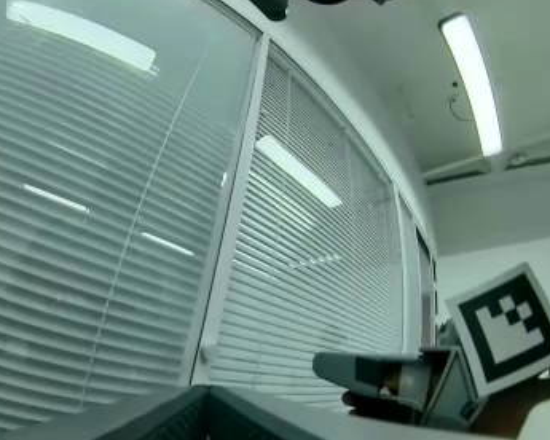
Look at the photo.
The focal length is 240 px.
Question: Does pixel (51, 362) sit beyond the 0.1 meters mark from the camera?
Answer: Yes.

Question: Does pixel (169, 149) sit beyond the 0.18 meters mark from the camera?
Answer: Yes.

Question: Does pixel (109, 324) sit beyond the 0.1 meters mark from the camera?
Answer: Yes.

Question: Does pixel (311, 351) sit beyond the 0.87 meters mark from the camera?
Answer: No.

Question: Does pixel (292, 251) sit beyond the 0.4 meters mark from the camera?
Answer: Yes.

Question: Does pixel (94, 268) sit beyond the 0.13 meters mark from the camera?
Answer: Yes.

